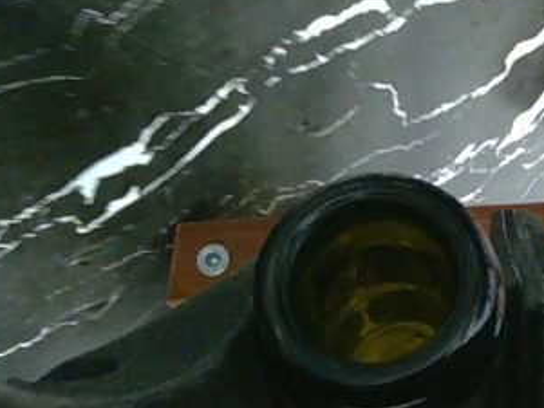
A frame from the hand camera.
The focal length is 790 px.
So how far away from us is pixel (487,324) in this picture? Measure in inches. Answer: 3.7 inches
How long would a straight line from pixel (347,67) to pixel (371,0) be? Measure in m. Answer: 0.020 metres
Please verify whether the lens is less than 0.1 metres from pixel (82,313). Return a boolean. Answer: false
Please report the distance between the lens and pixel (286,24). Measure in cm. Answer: 16.7 centimetres
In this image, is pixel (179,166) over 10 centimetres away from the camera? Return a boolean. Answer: true
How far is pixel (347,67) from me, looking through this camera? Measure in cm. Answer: 19.3 centimetres
